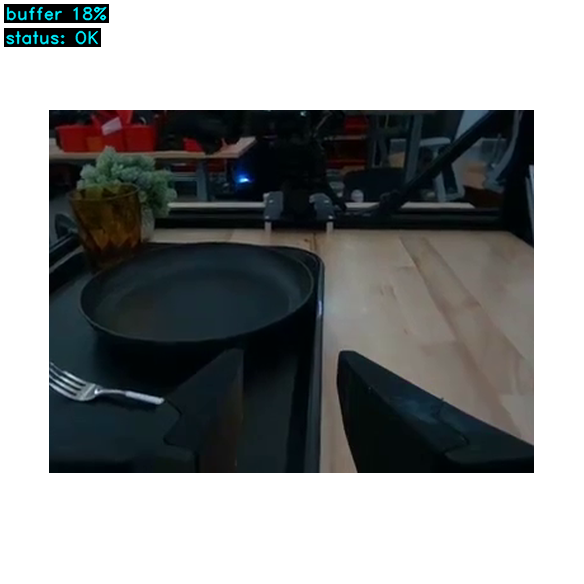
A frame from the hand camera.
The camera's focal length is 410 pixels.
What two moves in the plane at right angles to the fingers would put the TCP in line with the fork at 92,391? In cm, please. I'd say 15.1 cm to the left and 13.2 cm down.
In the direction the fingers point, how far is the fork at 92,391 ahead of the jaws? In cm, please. Looks like 20.1 cm.
